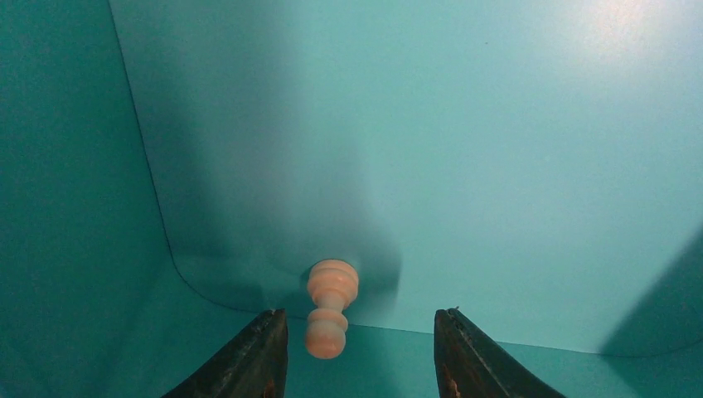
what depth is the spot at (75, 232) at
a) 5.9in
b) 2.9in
b

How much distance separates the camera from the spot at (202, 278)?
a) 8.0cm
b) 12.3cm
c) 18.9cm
b

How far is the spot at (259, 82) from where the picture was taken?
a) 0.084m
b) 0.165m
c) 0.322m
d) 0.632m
a

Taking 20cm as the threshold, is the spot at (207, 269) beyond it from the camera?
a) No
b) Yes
a

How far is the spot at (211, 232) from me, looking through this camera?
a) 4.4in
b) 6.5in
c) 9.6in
a

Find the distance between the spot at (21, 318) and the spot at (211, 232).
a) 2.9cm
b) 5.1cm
b

